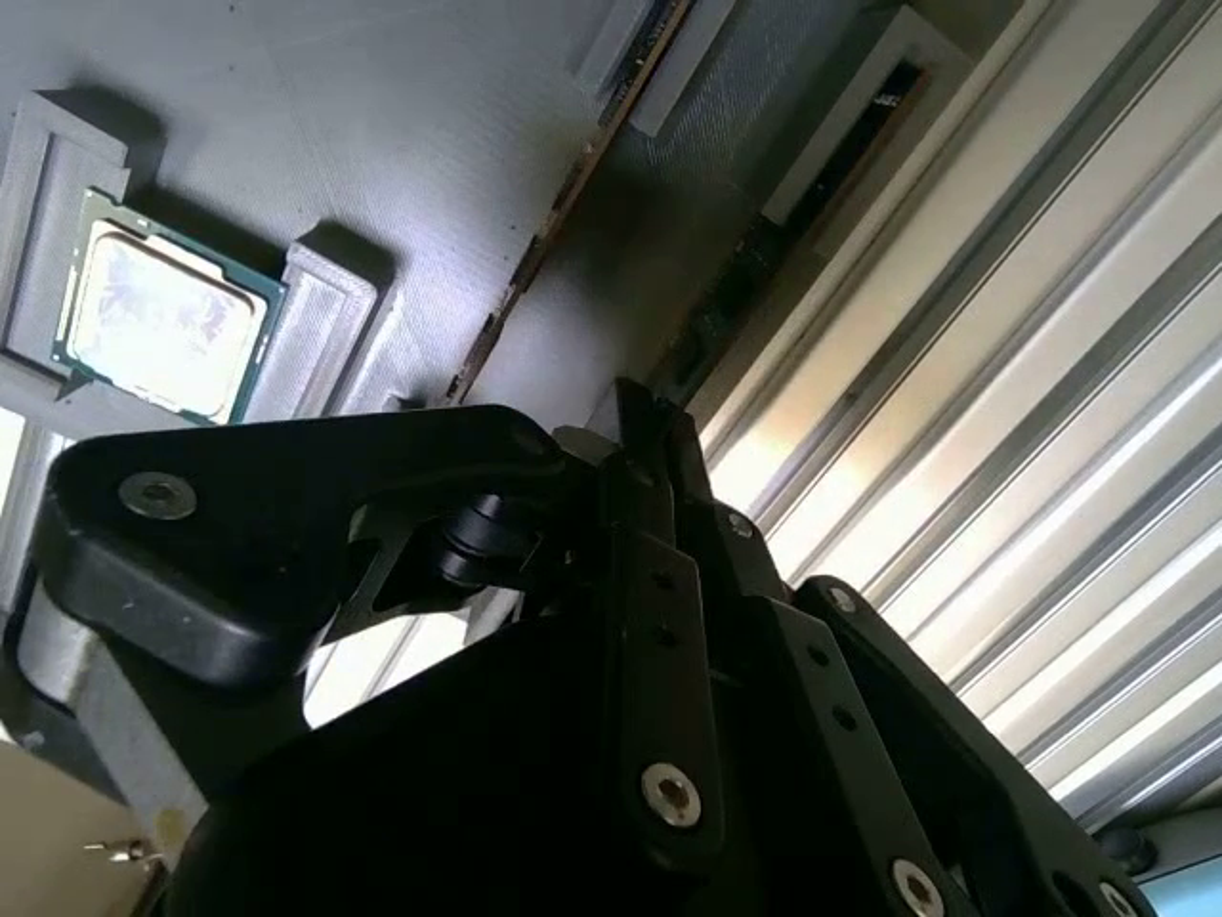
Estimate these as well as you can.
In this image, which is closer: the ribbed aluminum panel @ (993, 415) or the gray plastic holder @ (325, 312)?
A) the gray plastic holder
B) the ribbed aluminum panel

A

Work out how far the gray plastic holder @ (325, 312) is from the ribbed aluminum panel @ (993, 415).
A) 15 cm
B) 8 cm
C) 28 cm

A

